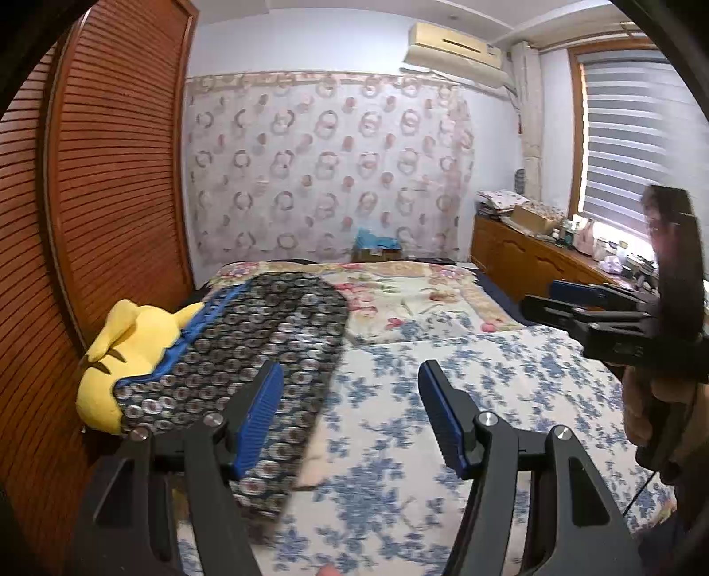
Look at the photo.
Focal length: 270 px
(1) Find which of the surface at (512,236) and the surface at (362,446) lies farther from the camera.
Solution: The surface at (512,236).
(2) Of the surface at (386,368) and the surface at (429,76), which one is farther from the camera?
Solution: The surface at (429,76).
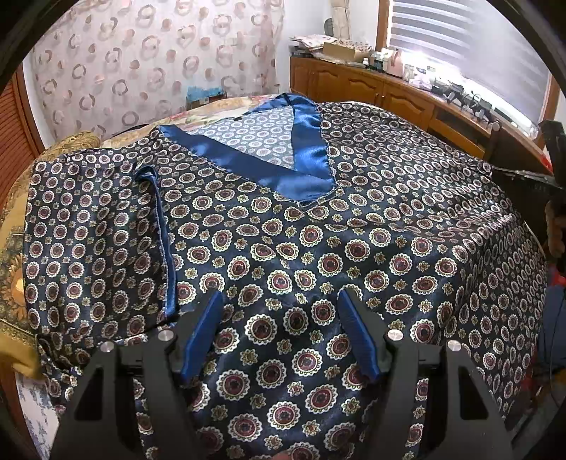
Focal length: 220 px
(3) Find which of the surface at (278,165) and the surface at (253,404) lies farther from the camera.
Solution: The surface at (278,165).
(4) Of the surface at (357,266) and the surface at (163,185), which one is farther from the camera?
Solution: The surface at (163,185).
